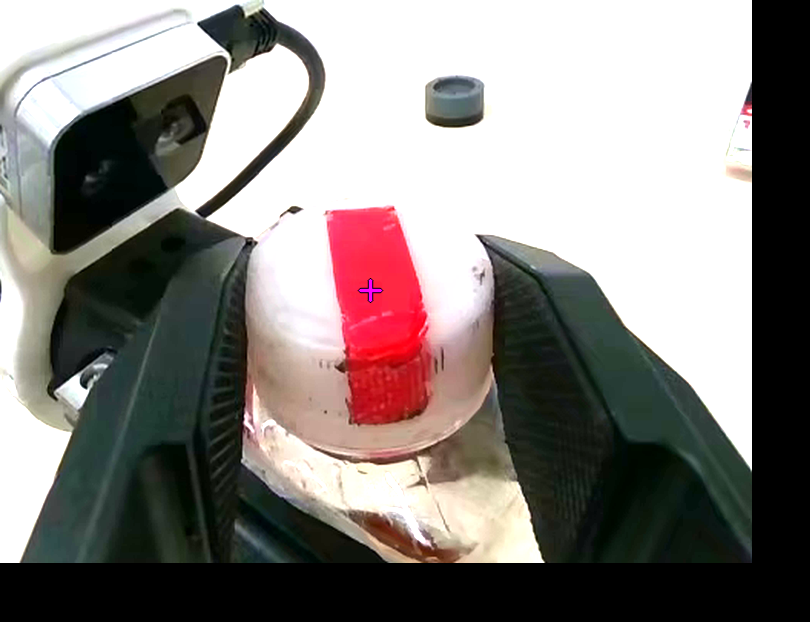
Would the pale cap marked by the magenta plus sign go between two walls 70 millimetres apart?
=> yes
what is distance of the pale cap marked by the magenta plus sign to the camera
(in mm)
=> The camera is 85 millimetres from the pale cap marked by the magenta plus sign.
